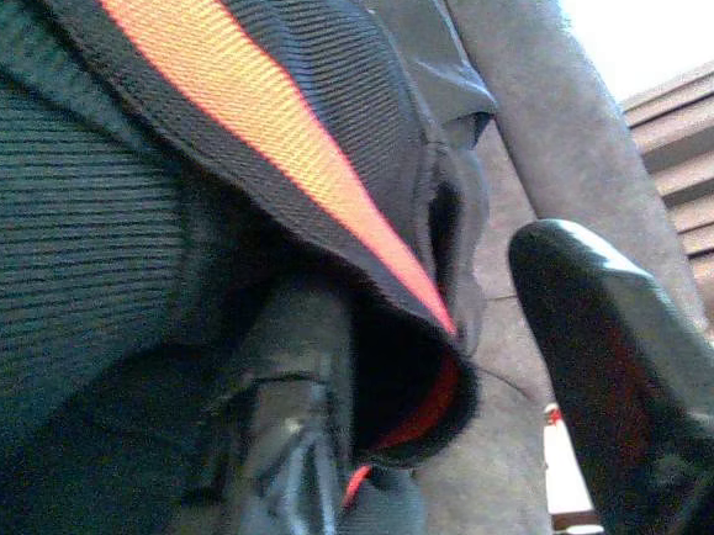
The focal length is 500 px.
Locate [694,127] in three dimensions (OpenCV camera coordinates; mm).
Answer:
(683, -283, 1004)

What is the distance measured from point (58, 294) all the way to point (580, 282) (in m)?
0.072

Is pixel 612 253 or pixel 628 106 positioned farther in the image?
pixel 628 106

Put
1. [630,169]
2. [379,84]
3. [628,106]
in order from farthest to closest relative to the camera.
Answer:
[628,106]
[630,169]
[379,84]

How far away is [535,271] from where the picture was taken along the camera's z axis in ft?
0.297

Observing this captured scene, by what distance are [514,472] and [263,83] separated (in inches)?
33.59

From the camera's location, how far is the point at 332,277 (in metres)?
0.077

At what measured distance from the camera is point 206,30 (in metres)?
0.070

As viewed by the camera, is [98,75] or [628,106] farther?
[628,106]

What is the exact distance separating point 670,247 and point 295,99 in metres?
1.002

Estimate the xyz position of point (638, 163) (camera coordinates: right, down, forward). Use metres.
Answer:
(0.500, -0.185, 0.885)

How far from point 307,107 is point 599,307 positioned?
0.176ft

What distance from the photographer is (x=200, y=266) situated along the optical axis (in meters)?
0.075

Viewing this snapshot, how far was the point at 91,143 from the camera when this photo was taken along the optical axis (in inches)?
2.47

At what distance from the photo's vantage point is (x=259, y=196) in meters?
0.070

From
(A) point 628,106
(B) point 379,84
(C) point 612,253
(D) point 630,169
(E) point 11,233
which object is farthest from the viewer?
(A) point 628,106

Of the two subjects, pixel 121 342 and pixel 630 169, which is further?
pixel 630 169

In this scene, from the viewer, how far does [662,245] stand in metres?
0.897

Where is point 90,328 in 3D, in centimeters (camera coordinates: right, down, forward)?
(-3.6, 0.8, 6.8)

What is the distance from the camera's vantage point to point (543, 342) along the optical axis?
0.089m

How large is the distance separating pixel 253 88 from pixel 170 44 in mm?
12

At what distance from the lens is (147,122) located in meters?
0.064
